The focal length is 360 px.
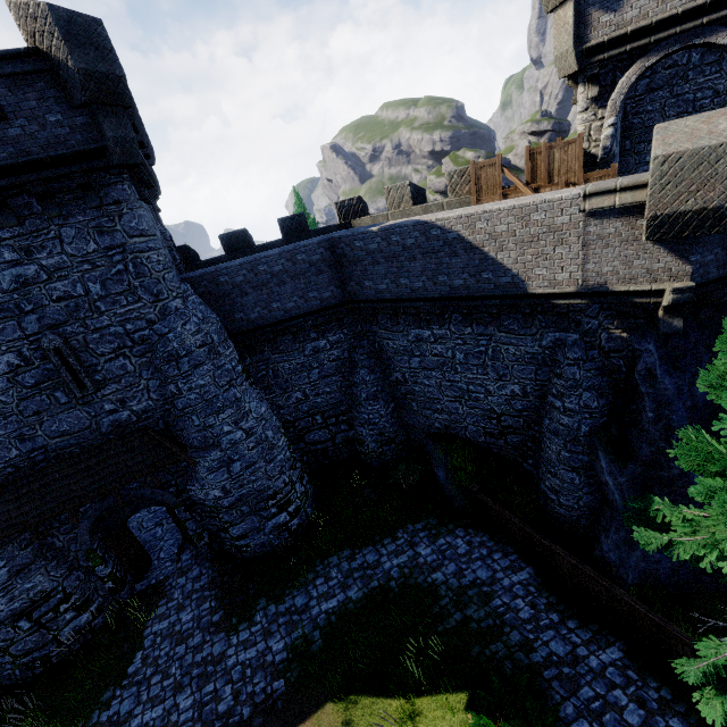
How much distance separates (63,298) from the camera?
10523mm

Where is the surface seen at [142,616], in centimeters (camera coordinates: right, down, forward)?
(-812, 929, 1336)

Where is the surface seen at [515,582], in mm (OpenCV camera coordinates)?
(4635, 6683, 11109)

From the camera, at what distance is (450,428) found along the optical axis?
1596 centimetres

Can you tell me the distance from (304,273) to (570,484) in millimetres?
12018

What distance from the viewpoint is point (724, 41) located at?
9.35 metres

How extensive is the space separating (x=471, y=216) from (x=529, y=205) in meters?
1.58

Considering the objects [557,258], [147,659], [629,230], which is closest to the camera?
[629,230]

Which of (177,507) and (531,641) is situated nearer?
(531,641)

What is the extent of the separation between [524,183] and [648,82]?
6392 millimetres

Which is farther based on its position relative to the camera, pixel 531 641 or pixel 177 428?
pixel 177 428

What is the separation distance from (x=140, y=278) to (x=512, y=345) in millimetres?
12199

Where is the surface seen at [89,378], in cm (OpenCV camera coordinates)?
(-857, 48, 1135)

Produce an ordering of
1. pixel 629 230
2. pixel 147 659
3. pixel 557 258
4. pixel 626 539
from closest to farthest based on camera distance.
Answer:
pixel 629 230, pixel 557 258, pixel 626 539, pixel 147 659

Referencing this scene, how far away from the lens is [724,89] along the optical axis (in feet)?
40.5

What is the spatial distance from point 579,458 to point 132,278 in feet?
49.4

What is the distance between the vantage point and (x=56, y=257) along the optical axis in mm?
10180

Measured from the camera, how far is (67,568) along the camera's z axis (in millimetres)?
12805

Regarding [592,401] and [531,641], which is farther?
[592,401]

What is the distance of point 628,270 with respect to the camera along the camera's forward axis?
9.22 metres

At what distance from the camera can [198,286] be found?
1372cm

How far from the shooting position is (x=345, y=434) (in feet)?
59.4

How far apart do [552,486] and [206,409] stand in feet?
40.5
